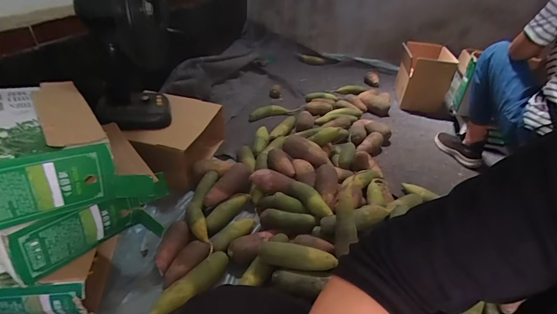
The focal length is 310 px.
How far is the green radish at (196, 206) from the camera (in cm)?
95.6
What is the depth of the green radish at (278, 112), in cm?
156.7
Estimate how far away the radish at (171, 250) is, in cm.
84.4
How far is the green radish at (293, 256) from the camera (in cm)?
76.8
